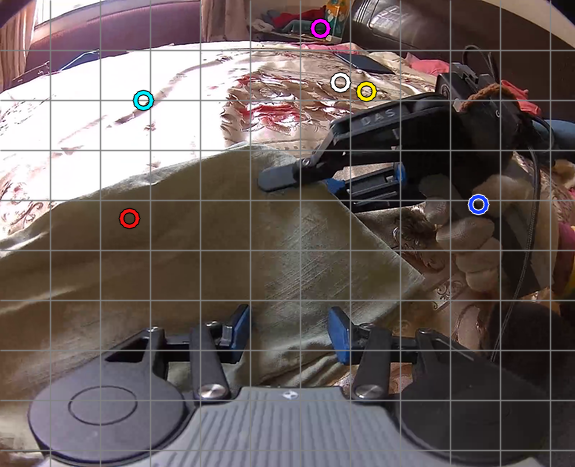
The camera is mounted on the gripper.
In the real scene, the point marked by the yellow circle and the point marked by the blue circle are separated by 18.3 inches, point to point.
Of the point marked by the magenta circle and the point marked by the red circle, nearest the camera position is the point marked by the red circle.
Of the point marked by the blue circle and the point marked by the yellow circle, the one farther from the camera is the point marked by the yellow circle.
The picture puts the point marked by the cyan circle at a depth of 13.5 inches.
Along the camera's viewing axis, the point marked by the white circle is 20.7 inches out.
